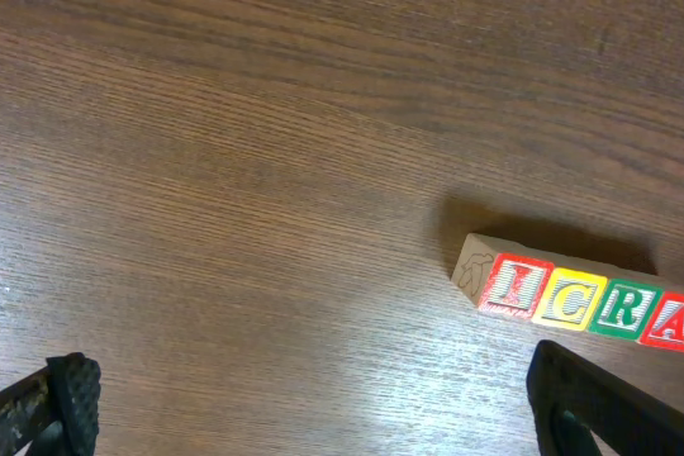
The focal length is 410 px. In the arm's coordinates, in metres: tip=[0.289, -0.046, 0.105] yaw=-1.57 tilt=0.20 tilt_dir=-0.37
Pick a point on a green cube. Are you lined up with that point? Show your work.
Green cube: pixel (631, 298)
Going straight down, the gripper lands at: (281, 234)
Gap right in the picture ≈ 0.171 m
Gap up in the picture ≈ -0.027 m
Picture right, in the arm's axes = (cos(yaw), sin(yaw)) = (cos(-1.57), sin(-1.57)) = (0.001, -1.000)
Picture up, in the arm's axes = (-sin(yaw), cos(yaw)) = (1.000, 0.001)
Move = gap right · picture right + gap up · picture up = 0.171 · (0.001, -1.000) + (-0.027) · (1.000, 0.001) = (-0.027, -0.171) m
Goal = tip + move = (0.289, -0.046) + (-0.027, -0.171) = (0.262, -0.217) m
Length of the move = √((-0.027)² + (-0.171)²) = 0.173 m
Lined up (within 0.02 m)? 0.173 ≥ 0.02, so no
